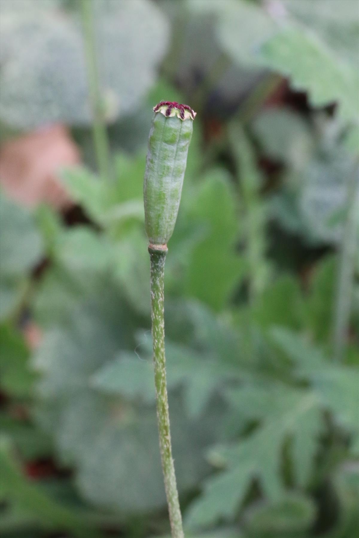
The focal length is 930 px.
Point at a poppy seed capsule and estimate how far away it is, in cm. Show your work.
Position in the image: (166, 169)
Edge pixels: (156, 245), (174, 102)
Size in the image = sqrt((174 - 156)**2 + (245 - 102)**2) = 144 px
True size ~ 2.0 cm
Distance = focal length * true size / size in the image = 930 * 2.0 / 144 = 12.9 cm
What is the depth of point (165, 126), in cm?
12.5
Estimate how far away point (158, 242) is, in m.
0.133
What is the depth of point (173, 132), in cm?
12.6
